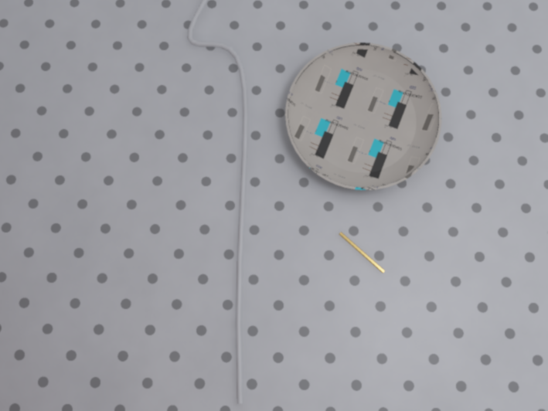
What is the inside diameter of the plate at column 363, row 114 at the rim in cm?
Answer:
14.9 centimetres
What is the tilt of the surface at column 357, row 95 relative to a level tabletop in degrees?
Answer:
0 deg
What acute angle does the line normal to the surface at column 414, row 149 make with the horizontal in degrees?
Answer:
59 deg
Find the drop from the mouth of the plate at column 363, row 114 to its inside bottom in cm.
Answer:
1.6 centimetres
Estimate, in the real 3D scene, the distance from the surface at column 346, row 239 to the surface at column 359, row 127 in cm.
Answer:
11.5 centimetres
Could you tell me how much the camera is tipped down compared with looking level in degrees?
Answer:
77 deg
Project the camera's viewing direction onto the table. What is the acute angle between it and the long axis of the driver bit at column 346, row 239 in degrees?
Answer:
49 deg
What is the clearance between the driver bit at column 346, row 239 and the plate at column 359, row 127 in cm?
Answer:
4.4 centimetres
